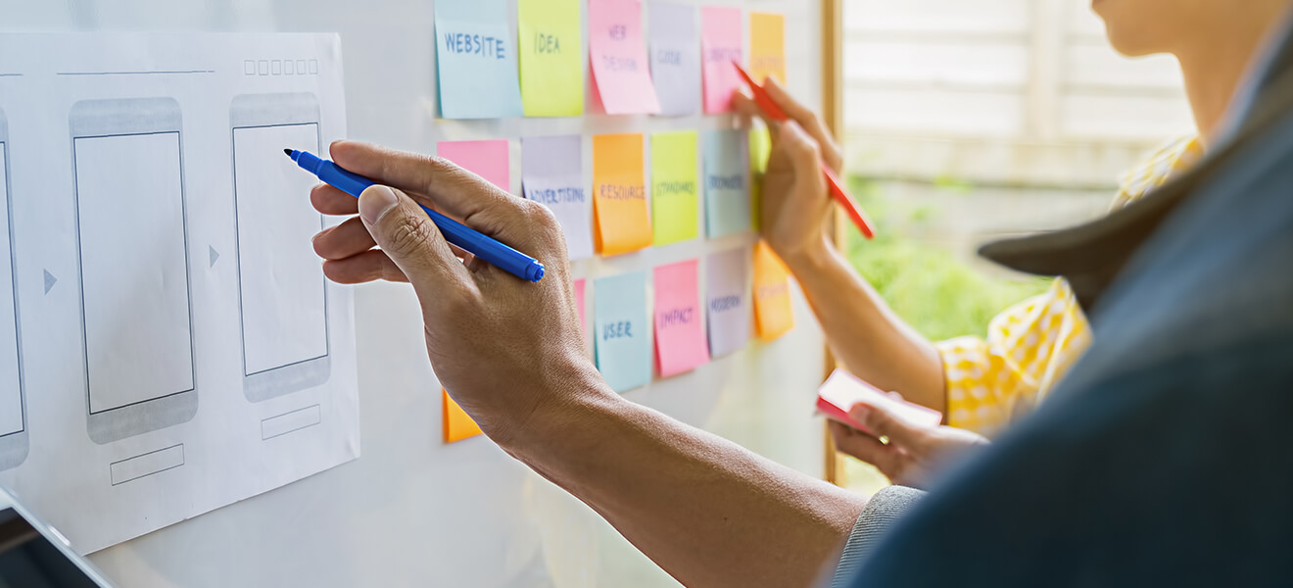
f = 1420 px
Which is closer to where the photo was taken from, the surface at 137,150 or the purple sticky note at pixel 560,186? Return JSON.
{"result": "surface at 137,150"}

Which one is closer to the lens, the blue marker at pixel 441,221 or the red marker at pixel 825,170, in this image? Return JSON.
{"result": "blue marker"}

Depth estimate for the surface at 63,299, please. I need it in millimeters. Return JSON.
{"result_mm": 586}

If I drew a straight line from the pink sticky note at pixel 868,396 to the purple sticky note at pixel 560,186, how long would it be? I need it in millimeters. Return JSON.
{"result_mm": 331}

Which is farther from the spot the photo was taken from, the blue sticky note at pixel 622,329 or the pink sticky note at pixel 868,396? Return JSON.
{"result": "pink sticky note"}

how far between the blue marker at pixel 441,221 and the blue sticky note at pixel 622,329
I need it in millimeters. Return JSON.
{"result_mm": 246}

does the surface at 48,271 sit closer to the lens than the surface at 592,225 does
Return JSON.
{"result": true}

